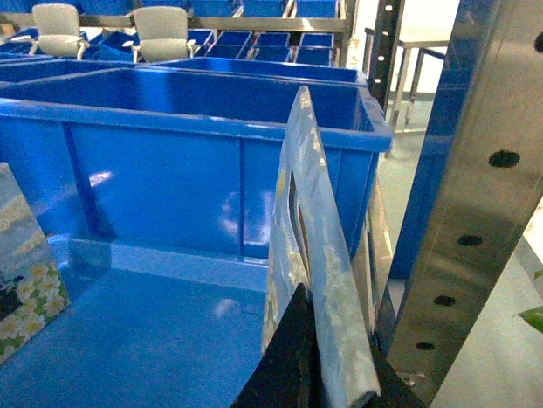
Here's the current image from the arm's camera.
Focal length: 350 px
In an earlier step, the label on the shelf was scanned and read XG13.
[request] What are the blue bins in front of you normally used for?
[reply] They are normally used for storing and sorting items.
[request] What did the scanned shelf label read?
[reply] XG13
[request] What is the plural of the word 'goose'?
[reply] Geese
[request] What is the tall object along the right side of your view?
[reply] A metal post with holes
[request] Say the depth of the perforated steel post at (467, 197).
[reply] 6.8 in.
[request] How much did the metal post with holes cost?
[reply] I can't tell that from the photo.
